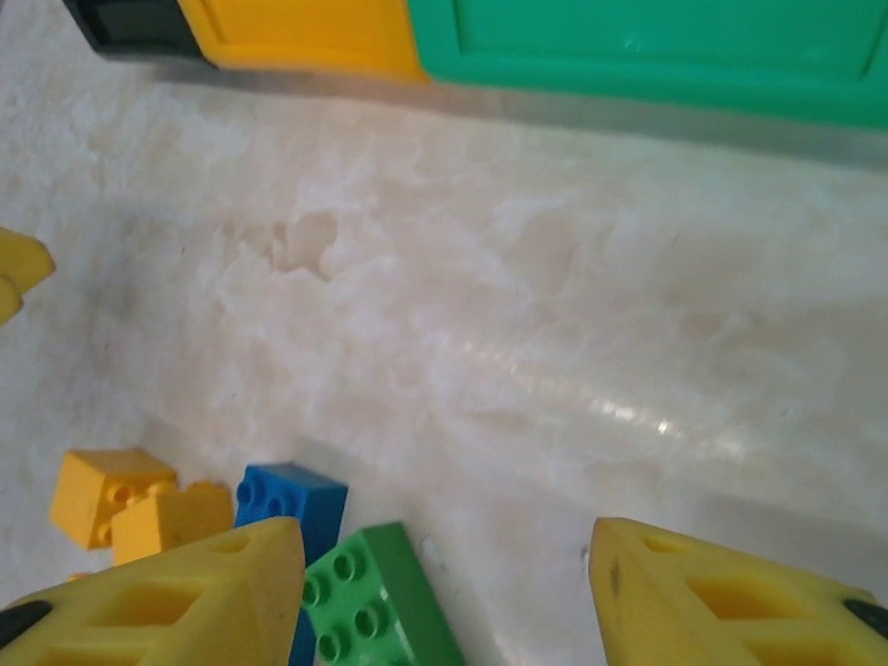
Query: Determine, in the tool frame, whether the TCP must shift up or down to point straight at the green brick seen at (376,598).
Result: down
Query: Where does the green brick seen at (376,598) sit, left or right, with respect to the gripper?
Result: left
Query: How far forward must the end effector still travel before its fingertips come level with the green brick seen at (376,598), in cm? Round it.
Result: 4
